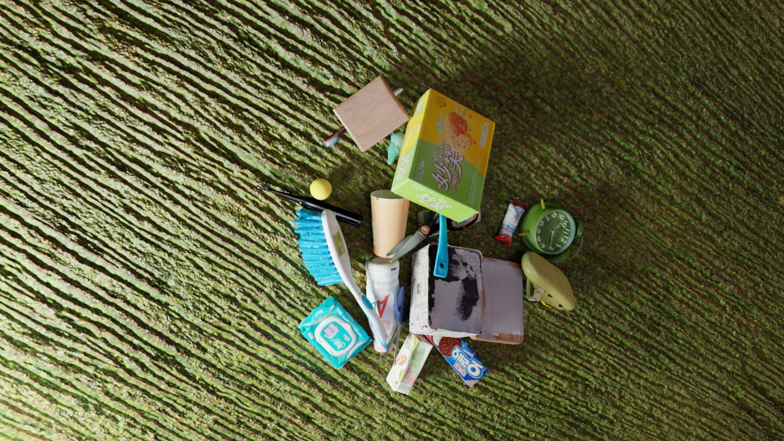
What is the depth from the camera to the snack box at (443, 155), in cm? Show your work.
Edges: (459, 103), (432, 210)
Real span parallel to the image plane ≈ 20.9 cm
Apparent span = √((459 − 432)² + (210 − 103)²) = 110 px
Focal length ≈ 560 px
Depth = focal length × real span ÷ apparent span = 560 × 20.9 ÷ 110 = 106.4 cm
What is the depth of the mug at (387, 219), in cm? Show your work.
Edges: (381, 189), (384, 257)
Real span parallel to the image plane ≈ 13.3 cm
Apparent span = √((384 − 381)² + (257 − 189)²) = 68 px
Depth = focal length × real span ÷ apparent span = 560 × 13.3 ÷ 68 = 109.5 cm
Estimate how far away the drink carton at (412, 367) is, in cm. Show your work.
Edges: (422, 335), (394, 391)
Real span parallel to the image plane ≈ 13.2 cm
Apparent span = √((422 − 394)² + (391 − 335)²) = 63 px
Depth = focal length × real span ÷ apparent span = 560 × 13.2 ÷ 63 = 117.3 cm
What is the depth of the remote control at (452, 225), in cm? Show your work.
Edges: (417, 217), (479, 221)
Real span parallel to the image plane ≈ 13.0 cm
Apparent span = √((479 − 417)² + (221 − 217)²) = 62 px
Depth = focal length × real span ÷ apparent span = 560 × 13.0 ÷ 62 = 117.4 cm
